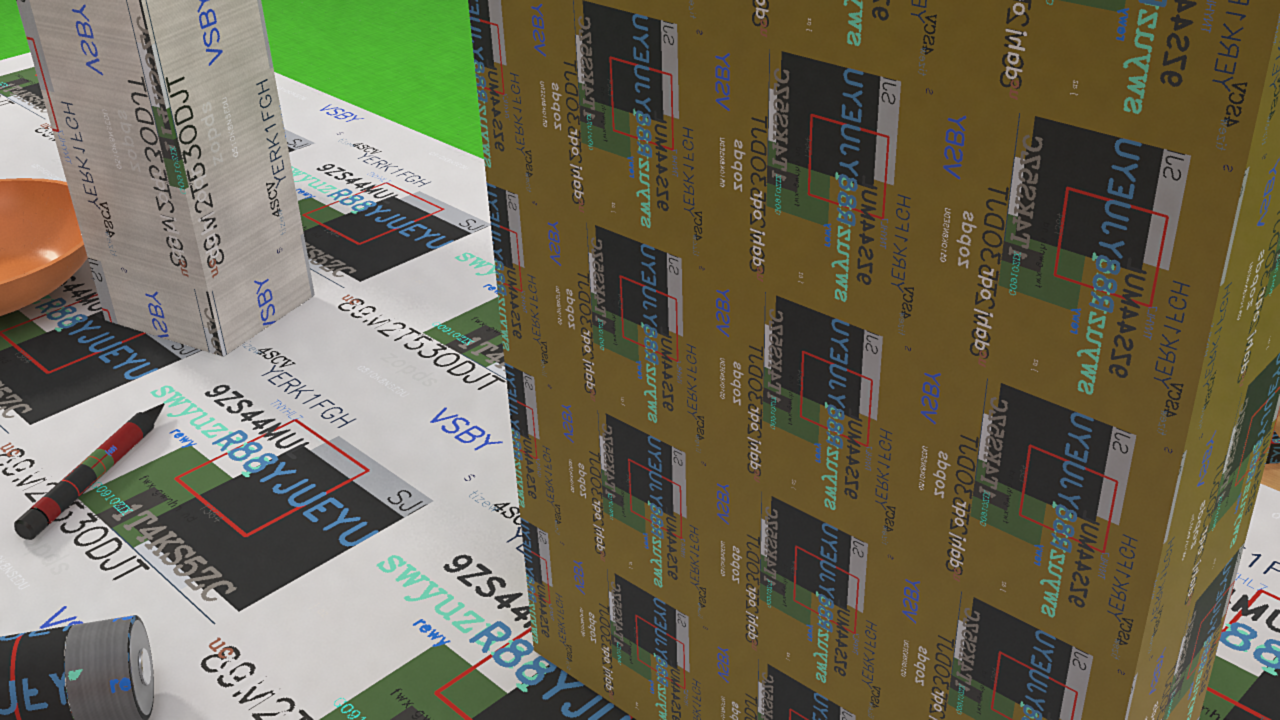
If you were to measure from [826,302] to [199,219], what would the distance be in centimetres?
37.4

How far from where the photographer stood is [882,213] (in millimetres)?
275

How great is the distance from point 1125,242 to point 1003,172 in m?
0.03

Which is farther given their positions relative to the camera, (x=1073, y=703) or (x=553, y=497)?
(x=553, y=497)

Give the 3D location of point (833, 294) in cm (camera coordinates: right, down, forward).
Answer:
(4.2, -1.4, 29.3)

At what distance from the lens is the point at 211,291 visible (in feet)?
1.98

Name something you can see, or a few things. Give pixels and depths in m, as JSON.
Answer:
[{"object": "pen", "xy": [86, 474], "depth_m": 0.533}]

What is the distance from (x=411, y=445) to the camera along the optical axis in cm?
55.6

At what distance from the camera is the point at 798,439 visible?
0.32 metres

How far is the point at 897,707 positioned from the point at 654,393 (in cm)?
9.9

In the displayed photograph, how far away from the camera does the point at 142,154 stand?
577mm

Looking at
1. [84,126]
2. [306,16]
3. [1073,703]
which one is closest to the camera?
[1073,703]

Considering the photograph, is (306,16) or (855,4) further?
(306,16)

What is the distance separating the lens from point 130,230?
607 millimetres

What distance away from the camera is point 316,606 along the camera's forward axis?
47.5 cm

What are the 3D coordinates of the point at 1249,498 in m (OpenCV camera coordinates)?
(0.136, 0.031, 0.303)

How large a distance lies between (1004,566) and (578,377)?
0.424ft

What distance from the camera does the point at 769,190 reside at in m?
0.29
